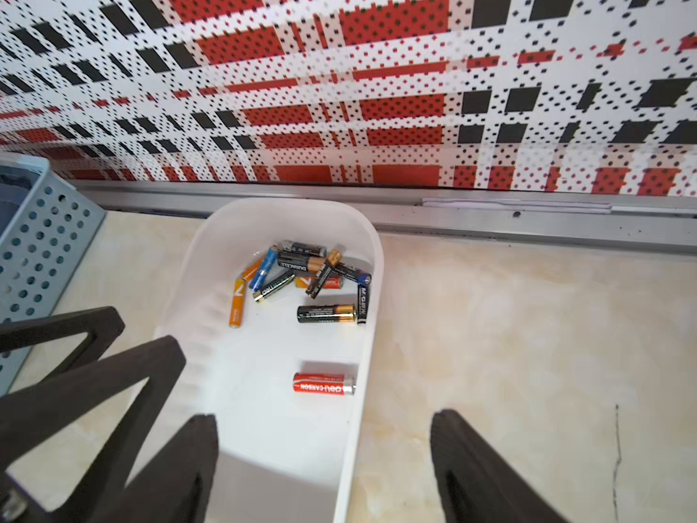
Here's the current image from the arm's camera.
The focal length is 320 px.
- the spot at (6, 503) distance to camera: 3.2 inches
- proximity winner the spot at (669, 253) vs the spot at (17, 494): the spot at (17, 494)
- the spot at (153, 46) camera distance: 9.6 inches
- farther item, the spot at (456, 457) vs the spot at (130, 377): the spot at (130, 377)
